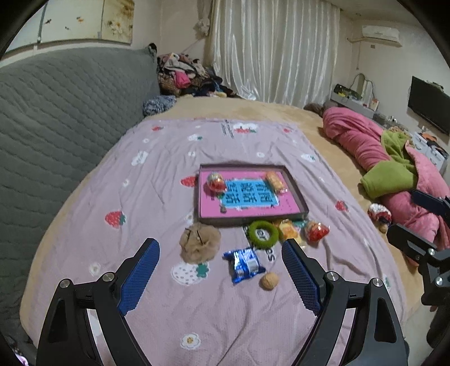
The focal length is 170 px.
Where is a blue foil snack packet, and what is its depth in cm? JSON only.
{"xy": [244, 264], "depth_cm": 32.9}
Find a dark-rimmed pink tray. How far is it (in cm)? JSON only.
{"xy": [295, 194], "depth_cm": 51.6}
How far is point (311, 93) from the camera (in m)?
2.379
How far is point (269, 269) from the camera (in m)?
0.337
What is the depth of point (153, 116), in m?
1.083
